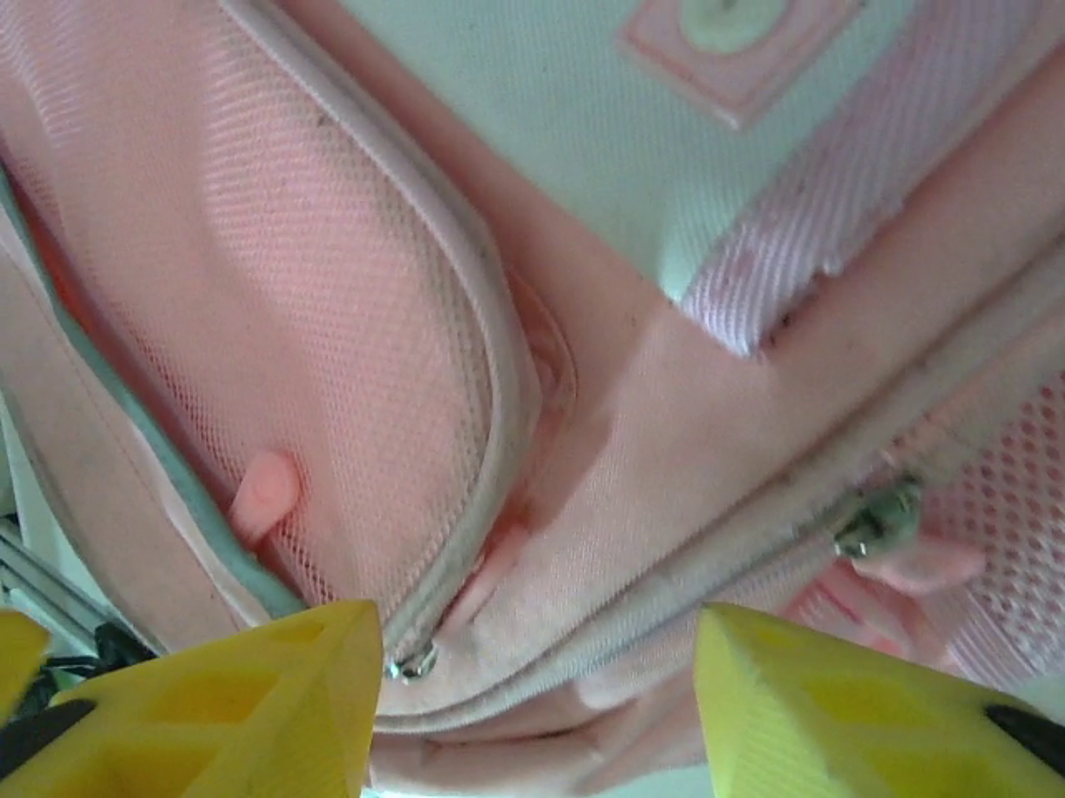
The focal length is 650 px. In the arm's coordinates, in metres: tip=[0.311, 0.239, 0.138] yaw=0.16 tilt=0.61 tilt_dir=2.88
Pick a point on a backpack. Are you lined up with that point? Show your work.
Backpack: at (699, 416)
Going straight down, the gripper lands at: (609, 569)
Gap right in the picture ≈ 0.015 m
Gap up in the picture ≈ 0.030 m
Picture right, in the arm's axes = (cos(yaw), sin(yaw)) = (cos(0.16), sin(0.16)) = (0.987, 0.159)
Picture up, in the arm's axes = (-sin(yaw), cos(yaw)) = (-0.159, 0.987)
Move = gap right × picture right + gap up × picture up = 0.015 × (0.987, 0.159) + 0.030 × (-0.159, 0.987) = (0.010, 0.032) m
New position = tip + move = (0.311, 0.239) + (0.010, 0.032) = (0.321, 0.271) m
Distance to move = √(0.010² + 0.032²) = 0.034 m
Lined up (within 0.02 m)? 0.034 ≥ 0.02, so no
